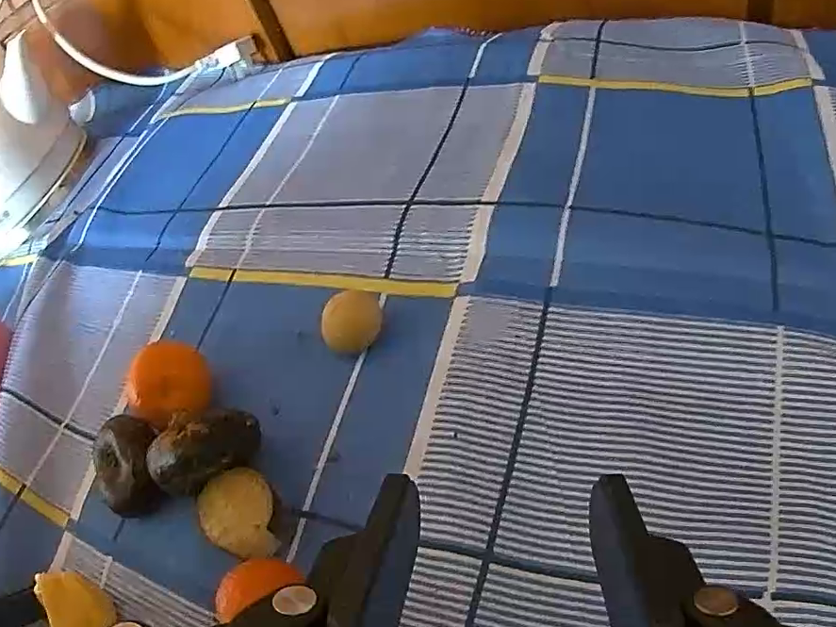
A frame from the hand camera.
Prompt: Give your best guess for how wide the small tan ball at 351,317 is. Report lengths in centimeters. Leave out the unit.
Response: 2.7

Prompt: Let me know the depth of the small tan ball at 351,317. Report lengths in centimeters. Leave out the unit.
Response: 23.7

